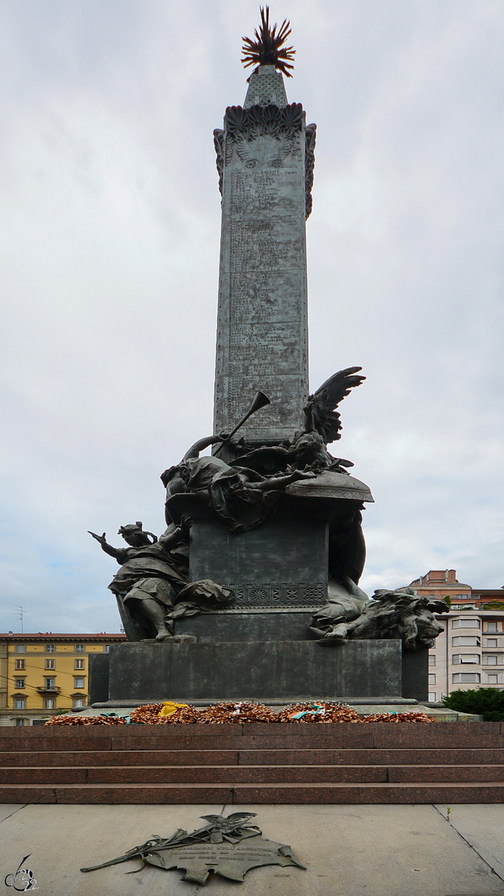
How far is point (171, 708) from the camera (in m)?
8.852
